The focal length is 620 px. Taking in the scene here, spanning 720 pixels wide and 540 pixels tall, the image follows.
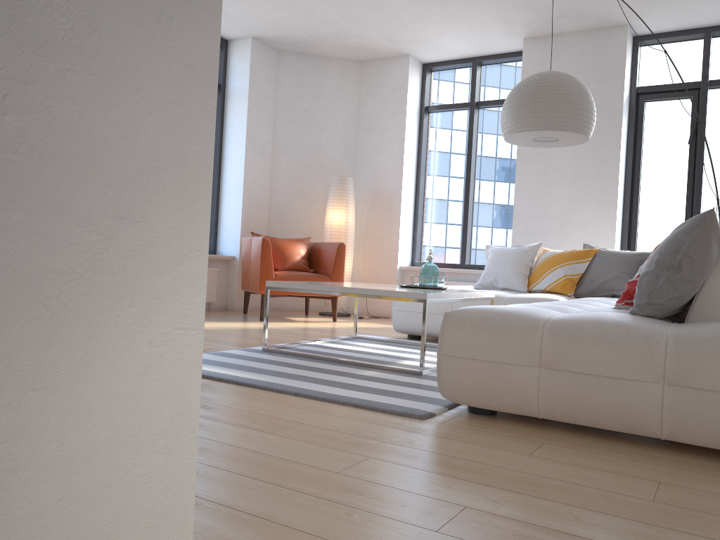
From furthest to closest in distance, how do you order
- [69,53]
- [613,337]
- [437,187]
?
[437,187], [613,337], [69,53]

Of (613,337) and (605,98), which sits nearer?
(613,337)

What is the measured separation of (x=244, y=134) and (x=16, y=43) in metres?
6.42

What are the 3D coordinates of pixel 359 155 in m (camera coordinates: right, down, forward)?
(0.00, -1.35, 7.39)

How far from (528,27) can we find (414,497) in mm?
5642

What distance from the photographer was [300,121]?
7.25 meters

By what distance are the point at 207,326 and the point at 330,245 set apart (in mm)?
1679

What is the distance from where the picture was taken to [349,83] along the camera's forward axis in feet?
24.2

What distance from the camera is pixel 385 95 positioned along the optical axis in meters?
7.23

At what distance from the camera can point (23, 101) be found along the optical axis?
59 centimetres

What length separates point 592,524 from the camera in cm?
144

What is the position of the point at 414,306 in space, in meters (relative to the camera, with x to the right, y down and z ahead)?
(0.43, 0.29, 4.93)

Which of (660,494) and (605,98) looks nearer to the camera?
(660,494)

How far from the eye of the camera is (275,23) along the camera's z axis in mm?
6383

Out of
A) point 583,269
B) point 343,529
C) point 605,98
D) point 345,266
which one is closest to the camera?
point 343,529

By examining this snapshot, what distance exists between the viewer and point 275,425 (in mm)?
2165

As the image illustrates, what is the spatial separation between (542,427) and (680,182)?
465cm

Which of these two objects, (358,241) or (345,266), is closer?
(345,266)

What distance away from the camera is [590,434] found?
7.47 ft

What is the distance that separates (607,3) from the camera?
5.48m

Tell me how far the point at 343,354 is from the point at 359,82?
177 inches

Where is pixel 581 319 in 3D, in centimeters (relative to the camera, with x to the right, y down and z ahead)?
(81, 18, 228)

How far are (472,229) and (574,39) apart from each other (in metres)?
2.22
